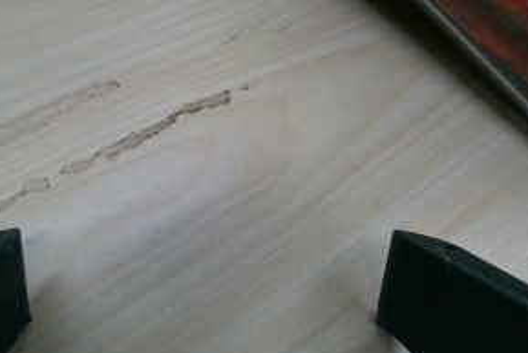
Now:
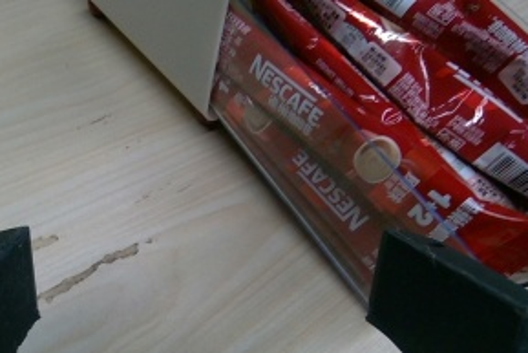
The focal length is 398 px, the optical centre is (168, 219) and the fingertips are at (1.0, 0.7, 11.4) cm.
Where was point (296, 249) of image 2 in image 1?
[454, 99]
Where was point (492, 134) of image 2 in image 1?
out of view
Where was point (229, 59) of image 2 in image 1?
out of view
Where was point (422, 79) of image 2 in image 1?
out of view
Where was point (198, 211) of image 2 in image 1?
[308, 53]
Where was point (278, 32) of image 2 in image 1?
out of view
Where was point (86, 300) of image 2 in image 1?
[164, 158]
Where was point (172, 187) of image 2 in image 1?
[269, 26]
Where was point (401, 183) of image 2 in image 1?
out of view
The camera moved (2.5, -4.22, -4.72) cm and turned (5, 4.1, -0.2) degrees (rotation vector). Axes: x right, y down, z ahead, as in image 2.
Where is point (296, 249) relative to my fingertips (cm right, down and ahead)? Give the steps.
Same point in image 1: (454, 99)
Lens distortion: small
Corrected for the turn = (454, 99) rotated by (-5, -4.1, 0.2) degrees = (408, 141)
Parallax in x = 408 - 296 = 112 px
Pixels from centre = 408 - 168 = 240 px
Depth = (focal length * move right - pixels from centre * move ahead) / parallax = (398 * 2.5 - 240 * (-4.72)) / 112 = (995 - (-1132.8)) / 112 = 2127.8 / 112 = 19.0 cm
Right of the camera = (x - centre x) * depth / focal length = (296 - 168) * 19.0 / 398 = 6.1 cm
Down from the camera = (y - centre y) * depth / focal length = (249 - 219) * 19.0 / 398 = 1.4 cm
From the fingertips = (right, down, depth) - fingertips = (6.1, 1.4, 19.0) - (1.0, 0.7, 11.4) = (5.1, 0.7, 7.6) cm
If I closed now, would that point be between the fingertips? no
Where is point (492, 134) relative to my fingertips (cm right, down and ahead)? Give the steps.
Same point in image 1: out of view, so can't triangulate
Depth by eye: about 14.1 cm
Right of the camera: about 11.6 cm
Down from the camera: about -3.1 cm
From the fingertips = (right, down, depth) - fingertips = (11.6, -3.1, 14.1) - (1.0, 0.7, 11.4) = (10.6, -3.8, 2.7) cm
If I closed now, would that point be between the fingertips? no
